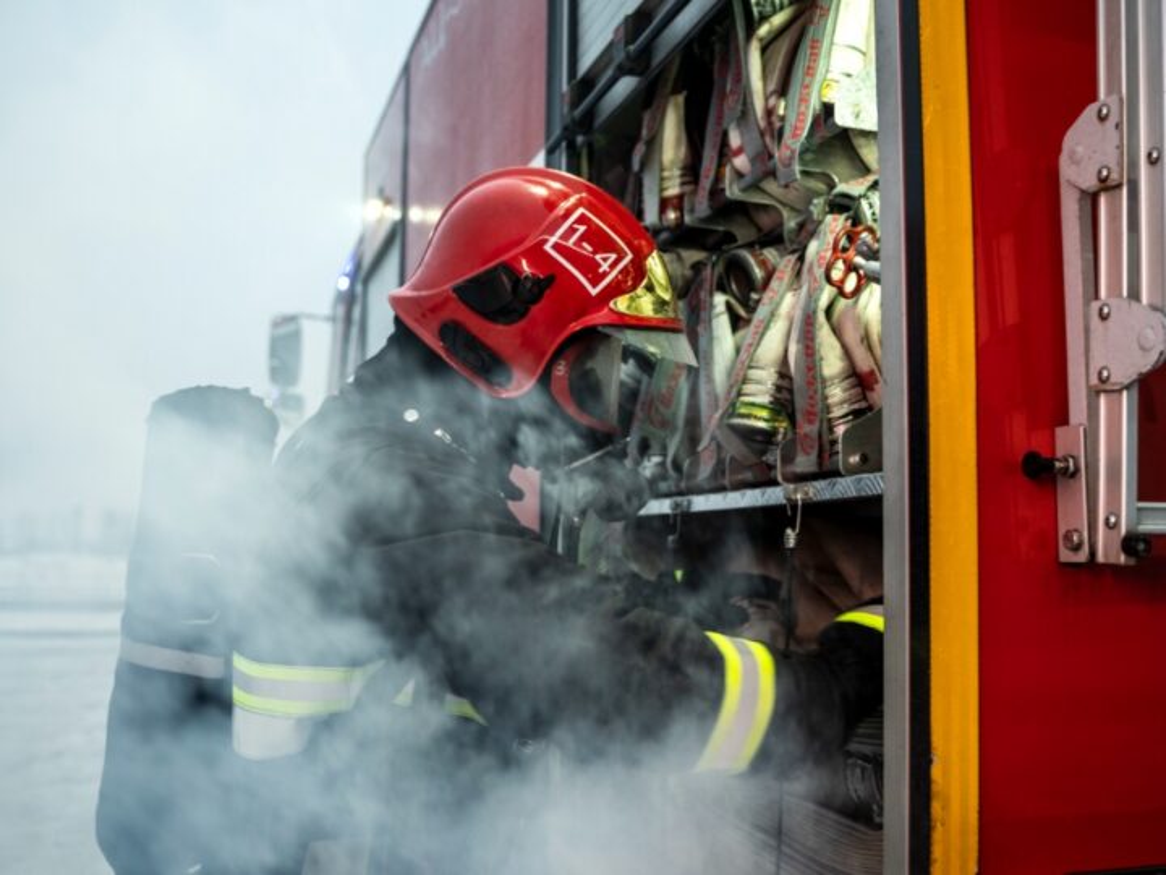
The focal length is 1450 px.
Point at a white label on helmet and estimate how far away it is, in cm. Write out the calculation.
Location: (588, 250)
Endpoints: (562, 226), (614, 274)
Size in the image = √((614 - 562)² + (274 - 226)²) = 71 px
Real size ≈ 8.0 cm
Depth = focal length × real size / size in the image = 1450 × 8.0 / 71 = 163.4 cm
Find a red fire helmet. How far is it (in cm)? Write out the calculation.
Location: (535, 277)
Endpoints: (389, 297), (664, 271)
Size in the image = √((664 - 389)² + (297 - 271)²) = 276 px
Real size ≈ 31.1 cm
Depth = focal length × real size / size in the image = 1450 × 31.1 / 276 = 163.4 cm
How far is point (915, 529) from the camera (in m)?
1.193
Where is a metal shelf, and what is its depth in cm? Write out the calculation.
Location: (766, 496)
Endpoints: (640, 512), (880, 483)
Size in the image = √((880 - 640)² + (512 - 483)²) = 242 px
Real size ≈ 27.7 cm
Depth = focal length × real size / size in the image = 1450 × 27.7 / 242 = 166.0 cm
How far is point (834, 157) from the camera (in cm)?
177.9
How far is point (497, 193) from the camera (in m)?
1.660
